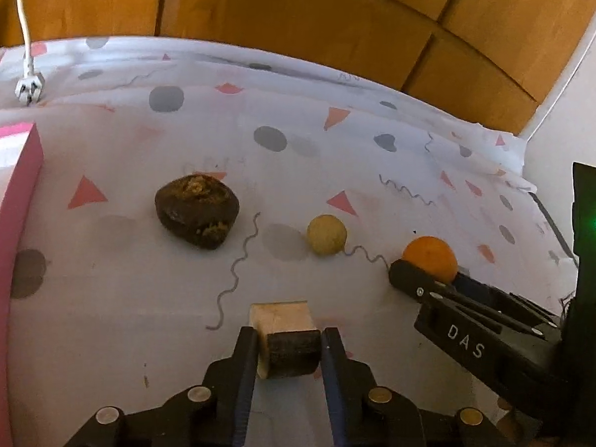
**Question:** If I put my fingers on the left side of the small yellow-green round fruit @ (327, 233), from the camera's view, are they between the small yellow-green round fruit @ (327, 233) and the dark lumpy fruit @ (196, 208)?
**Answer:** Yes.

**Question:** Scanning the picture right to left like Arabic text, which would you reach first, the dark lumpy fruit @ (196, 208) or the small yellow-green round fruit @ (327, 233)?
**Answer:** The small yellow-green round fruit.

